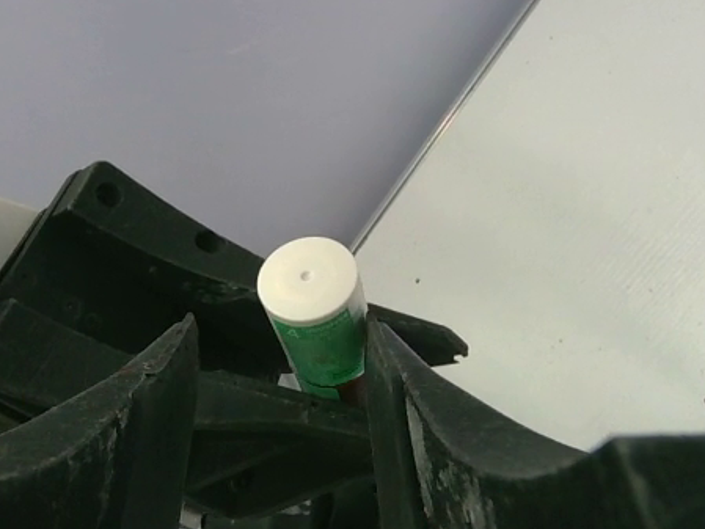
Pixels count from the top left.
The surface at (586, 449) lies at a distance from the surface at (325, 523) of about 7 inches.
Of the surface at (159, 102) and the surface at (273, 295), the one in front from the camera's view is the surface at (273, 295).
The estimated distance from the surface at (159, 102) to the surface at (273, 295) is 19 inches.
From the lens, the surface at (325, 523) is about 18 inches away.
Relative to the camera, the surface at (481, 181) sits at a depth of 23 inches.
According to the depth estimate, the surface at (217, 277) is 7 inches from the camera.
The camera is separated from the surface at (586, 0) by 22 inches.
